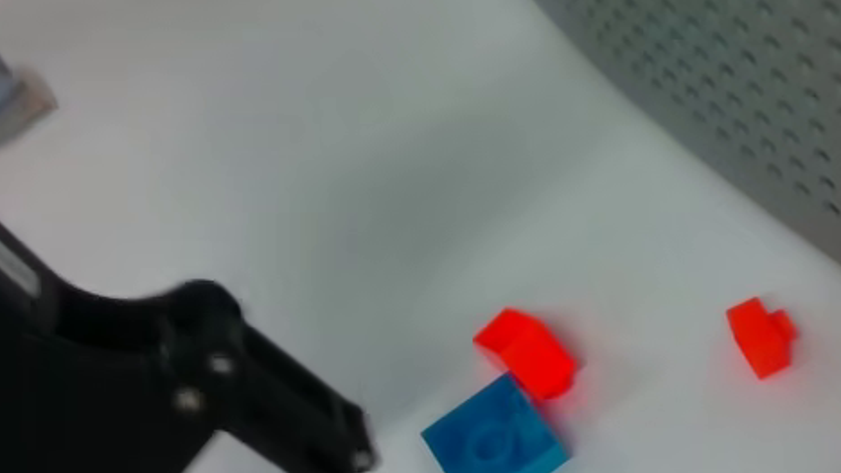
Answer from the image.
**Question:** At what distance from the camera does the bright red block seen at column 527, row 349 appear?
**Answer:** approx. 319 millimeters

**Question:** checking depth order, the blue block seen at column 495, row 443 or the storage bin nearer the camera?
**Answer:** the storage bin

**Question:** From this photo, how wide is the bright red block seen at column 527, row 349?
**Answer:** approx. 17 millimeters

